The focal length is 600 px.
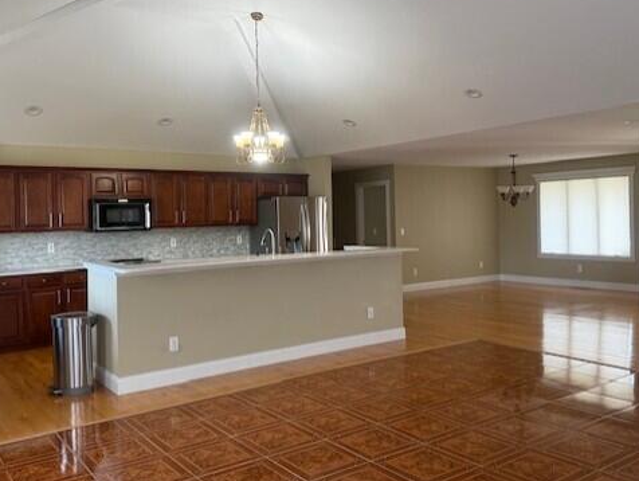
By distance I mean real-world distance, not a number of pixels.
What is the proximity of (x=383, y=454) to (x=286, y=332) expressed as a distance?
239cm

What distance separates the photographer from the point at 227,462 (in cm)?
349

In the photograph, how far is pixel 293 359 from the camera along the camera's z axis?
19.1 feet

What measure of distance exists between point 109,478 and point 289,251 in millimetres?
5169

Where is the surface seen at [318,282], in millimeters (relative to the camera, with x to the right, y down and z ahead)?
(-6, 422, 6041)

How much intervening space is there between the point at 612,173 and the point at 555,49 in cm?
614

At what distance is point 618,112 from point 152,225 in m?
5.44

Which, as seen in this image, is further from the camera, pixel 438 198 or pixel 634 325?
pixel 438 198

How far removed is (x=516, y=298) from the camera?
31.3ft

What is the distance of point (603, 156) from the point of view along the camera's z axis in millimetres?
10094

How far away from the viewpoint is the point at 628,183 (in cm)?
993

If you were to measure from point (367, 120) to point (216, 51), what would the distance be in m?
1.97

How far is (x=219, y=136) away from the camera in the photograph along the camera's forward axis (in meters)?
8.04

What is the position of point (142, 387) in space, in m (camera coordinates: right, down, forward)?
(-1.43, 1.19, 4.92)

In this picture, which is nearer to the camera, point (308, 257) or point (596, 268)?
point (308, 257)

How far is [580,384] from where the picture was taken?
4.88m

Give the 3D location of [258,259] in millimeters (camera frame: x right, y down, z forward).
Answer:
(-559, 176, 5502)

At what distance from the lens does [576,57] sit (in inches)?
189

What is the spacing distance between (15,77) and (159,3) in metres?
2.00

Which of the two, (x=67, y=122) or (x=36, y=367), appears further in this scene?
(x=67, y=122)

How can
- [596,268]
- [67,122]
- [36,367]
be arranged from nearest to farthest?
[36,367]
[67,122]
[596,268]

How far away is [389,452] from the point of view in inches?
141

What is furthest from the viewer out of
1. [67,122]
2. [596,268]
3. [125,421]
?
[596,268]
